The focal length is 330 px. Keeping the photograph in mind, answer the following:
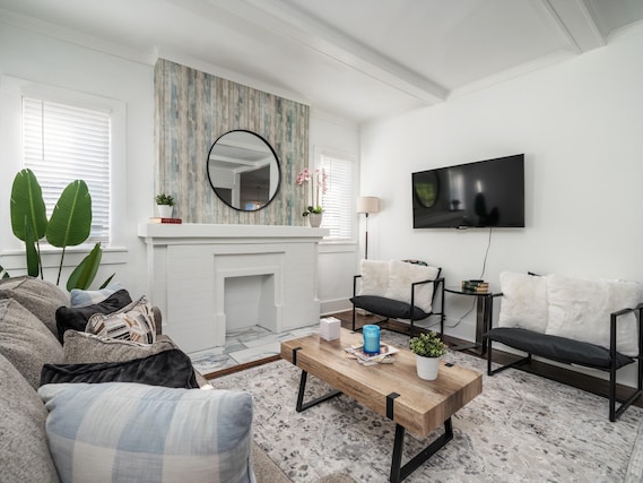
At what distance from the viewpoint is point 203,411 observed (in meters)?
0.65

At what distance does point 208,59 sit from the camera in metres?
3.24

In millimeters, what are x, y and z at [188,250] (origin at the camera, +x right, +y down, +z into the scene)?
(-1304, 88, 3176)

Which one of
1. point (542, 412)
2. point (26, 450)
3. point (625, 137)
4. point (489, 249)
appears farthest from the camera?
point (489, 249)

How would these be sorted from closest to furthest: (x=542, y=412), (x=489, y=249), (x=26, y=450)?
(x=26, y=450) < (x=542, y=412) < (x=489, y=249)

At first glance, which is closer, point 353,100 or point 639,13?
point 639,13

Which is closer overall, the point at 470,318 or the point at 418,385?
the point at 418,385

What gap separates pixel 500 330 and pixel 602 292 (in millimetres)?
766

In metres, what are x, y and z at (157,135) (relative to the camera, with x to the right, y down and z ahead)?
(-1.58, -1.02, 3.13)

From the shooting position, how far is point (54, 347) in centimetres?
117

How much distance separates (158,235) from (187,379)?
7.55 feet

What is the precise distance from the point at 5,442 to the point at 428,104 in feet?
14.8

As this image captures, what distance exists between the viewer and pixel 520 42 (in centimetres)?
297

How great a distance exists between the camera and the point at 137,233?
3115mm

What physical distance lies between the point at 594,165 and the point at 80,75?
178 inches

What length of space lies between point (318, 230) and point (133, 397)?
3.54 metres

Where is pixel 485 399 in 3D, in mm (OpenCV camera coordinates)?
(1173, 1137, 2423)

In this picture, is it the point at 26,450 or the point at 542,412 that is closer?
the point at 26,450

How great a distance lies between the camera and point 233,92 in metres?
3.57

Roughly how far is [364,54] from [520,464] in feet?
10.5

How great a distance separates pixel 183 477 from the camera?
23.7 inches

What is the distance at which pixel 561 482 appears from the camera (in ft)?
5.43

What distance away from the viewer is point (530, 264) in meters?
3.33
